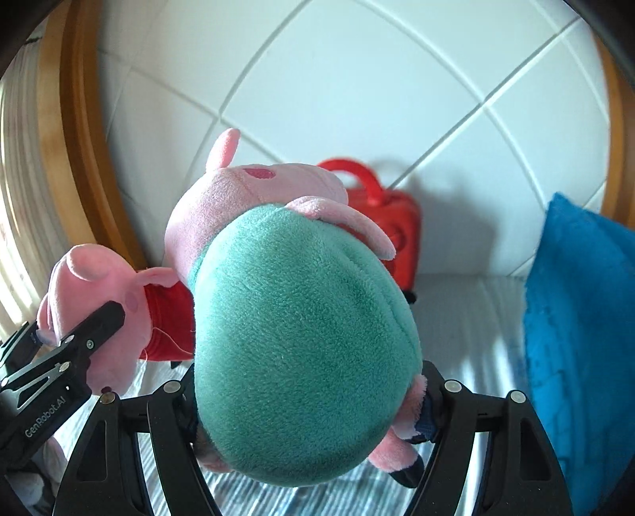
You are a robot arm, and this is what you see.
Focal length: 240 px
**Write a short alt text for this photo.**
A robot gripper reaches around a plush pig in a teal outfit on a cushioned seat, with a smaller pink plush beside it.

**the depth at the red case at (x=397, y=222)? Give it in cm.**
35.3 cm

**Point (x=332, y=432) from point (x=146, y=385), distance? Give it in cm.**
51.7 cm

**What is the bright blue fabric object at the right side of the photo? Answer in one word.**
Cushion

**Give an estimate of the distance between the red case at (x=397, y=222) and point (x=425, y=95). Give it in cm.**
26.8 cm

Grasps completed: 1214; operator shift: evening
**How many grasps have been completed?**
1214 grasps have been completed.

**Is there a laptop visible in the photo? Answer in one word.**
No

